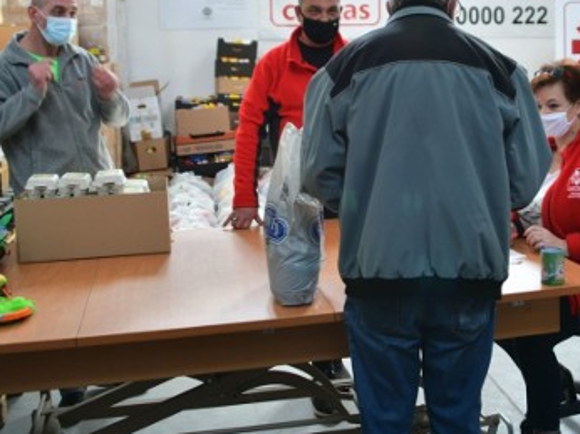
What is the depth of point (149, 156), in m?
6.141
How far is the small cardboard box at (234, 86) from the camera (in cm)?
674.2
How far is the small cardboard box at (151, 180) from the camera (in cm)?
243.7
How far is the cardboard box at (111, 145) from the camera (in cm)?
573.8
